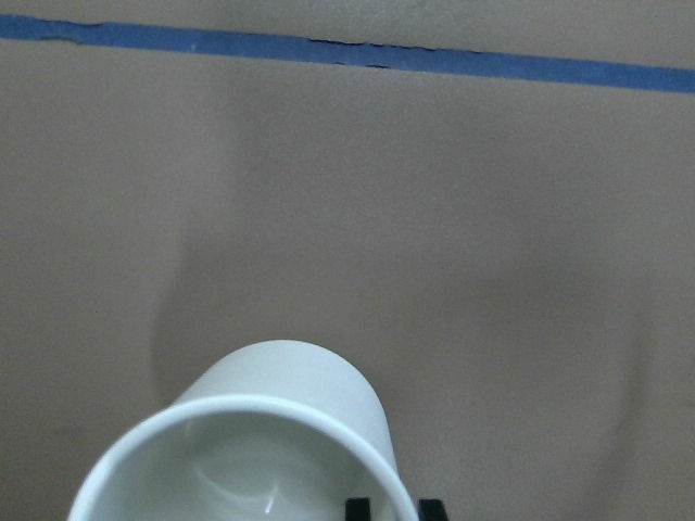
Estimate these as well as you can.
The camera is 21.3 cm above the table.
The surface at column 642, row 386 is 0.0 cm above the table.
